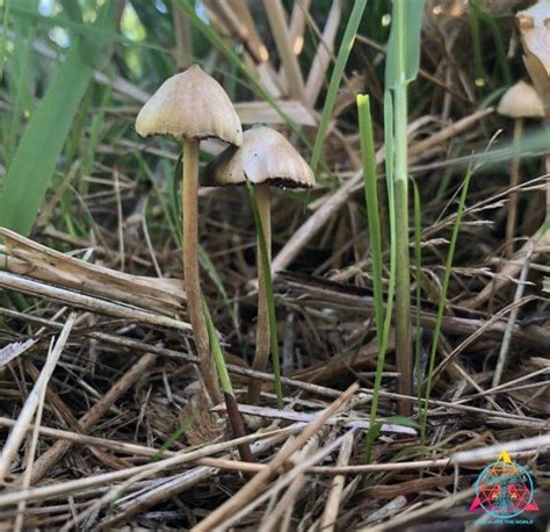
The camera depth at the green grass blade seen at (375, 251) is 26.9 cm.
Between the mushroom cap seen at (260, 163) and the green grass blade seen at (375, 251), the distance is 4.2 cm.
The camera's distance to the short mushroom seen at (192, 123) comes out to 26.9 cm.
